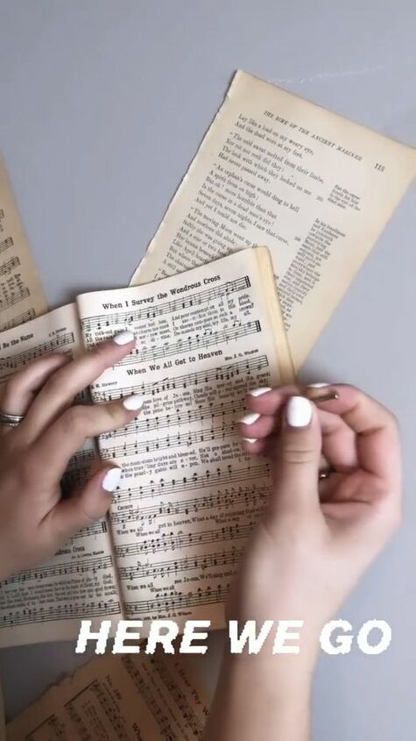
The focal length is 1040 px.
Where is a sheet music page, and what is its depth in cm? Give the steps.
Location: (188, 430)
Edge pixels: (170, 616), (204, 267)
Size in pixels = √((204 - 170)² + (616 - 267)²) = 351 px
Physical size ≈ 19.3 cm
Depth = focal length × physical size / size in pixels = 1040 × 19.3 / 351 = 57.2 cm
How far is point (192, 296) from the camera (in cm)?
57.9
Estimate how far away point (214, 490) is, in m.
0.565
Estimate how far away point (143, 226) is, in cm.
59.7
